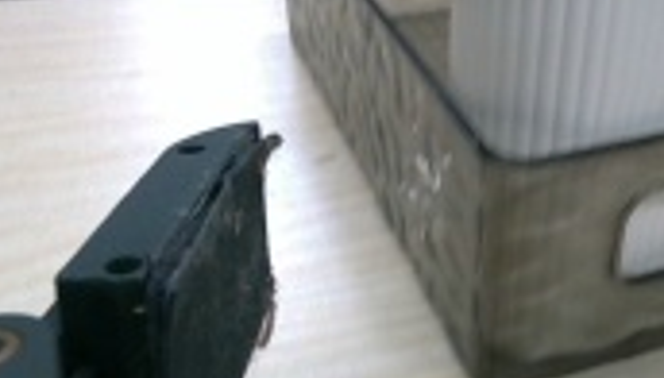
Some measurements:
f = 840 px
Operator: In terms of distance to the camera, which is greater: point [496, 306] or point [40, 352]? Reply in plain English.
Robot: Measured from the camera, the farther of point [496, 306] and point [40, 352] is point [496, 306].
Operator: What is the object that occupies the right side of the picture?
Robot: A translucent greyish-brown container
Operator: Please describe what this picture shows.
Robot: The picture shows a black gripper finger with a worn pad beside a translucent greyish-brown container holding a white ribbed object, on a pale wood-grain surface.
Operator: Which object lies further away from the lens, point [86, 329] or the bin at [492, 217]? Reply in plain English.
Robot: Out of point [86, 329] and the bin at [492, 217], the one further from the camera is the bin at [492, 217].
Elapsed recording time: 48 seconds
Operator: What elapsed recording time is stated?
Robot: 48 seconds
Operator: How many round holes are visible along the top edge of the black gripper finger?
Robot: There are two holes visible.
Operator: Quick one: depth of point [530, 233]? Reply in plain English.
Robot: From the lens, point [530, 233] is about 7.7 inches away.
